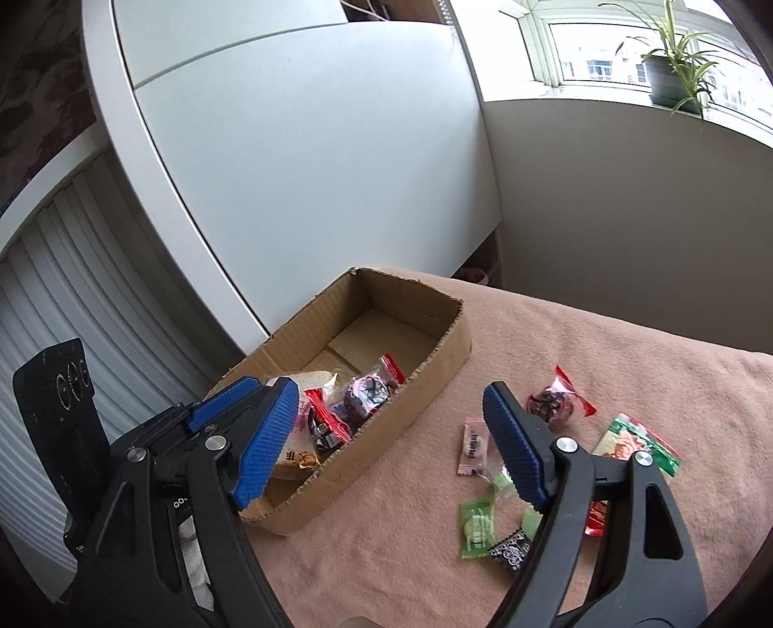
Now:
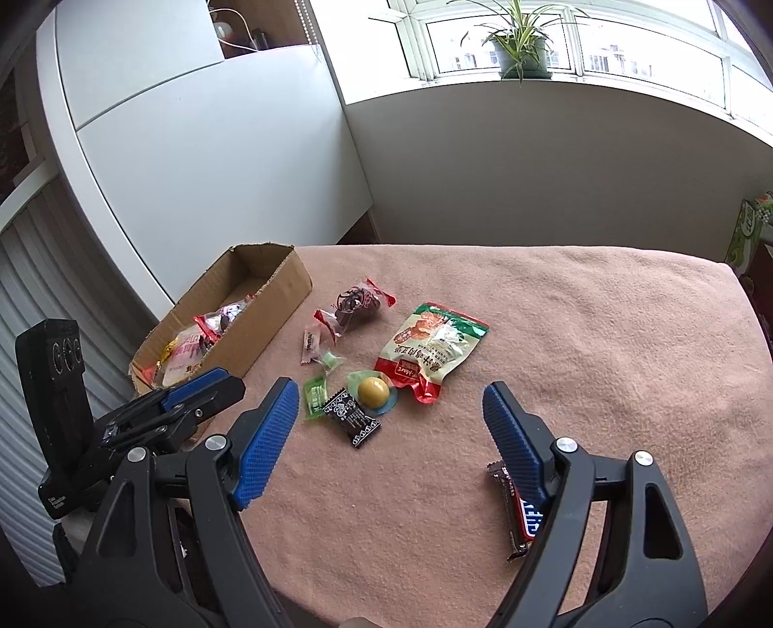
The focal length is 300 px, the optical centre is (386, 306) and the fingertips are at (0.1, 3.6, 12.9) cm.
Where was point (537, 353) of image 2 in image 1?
[712, 494]
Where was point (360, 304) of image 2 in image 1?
[557, 415]
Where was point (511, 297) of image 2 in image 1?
[701, 419]
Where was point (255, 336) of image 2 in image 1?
[395, 424]
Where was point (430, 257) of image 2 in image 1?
[621, 342]
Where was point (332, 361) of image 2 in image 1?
[507, 485]
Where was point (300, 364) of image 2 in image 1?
[456, 474]
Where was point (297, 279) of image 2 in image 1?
[459, 347]
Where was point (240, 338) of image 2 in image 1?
[378, 433]
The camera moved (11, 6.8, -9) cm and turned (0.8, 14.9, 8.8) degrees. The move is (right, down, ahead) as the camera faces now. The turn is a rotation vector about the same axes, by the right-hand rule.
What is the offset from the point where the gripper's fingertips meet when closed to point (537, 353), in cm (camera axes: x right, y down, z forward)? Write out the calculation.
Match in image 1: (712, 494)
Lens distortion: too large to triangulate
Depth ≈ 23.0 cm
Right of the camera ≈ 12.9 cm
Down from the camera ≈ 4.0 cm
Offset = (right, down, depth) − fingertips = (12.9, 4.0, 23.0) − (0.1, 3.6, 12.9) = (12.8, 0.4, 10.1) cm
Between the fingers? no
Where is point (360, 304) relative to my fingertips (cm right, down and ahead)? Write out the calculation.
Match in image 1: (557, 415)
Lens distortion: too large to triangulate
Depth ≈ 29.8 cm
Right of the camera = (x − centre x) × depth / focal length = (360 − 386) × 29.8 / 300 = -2.6 cm
Down from the camera = (y − centre y) × depth / focal length = (304 − 306) × 29.8 / 300 = -0.2 cm
Offset = (right, down, depth) − fingertips = (-2.6, -0.2, 29.8) − (0.1, 3.6, 12.9) = (-2.7, -3.8, 16.9) cm
Between the fingers? no
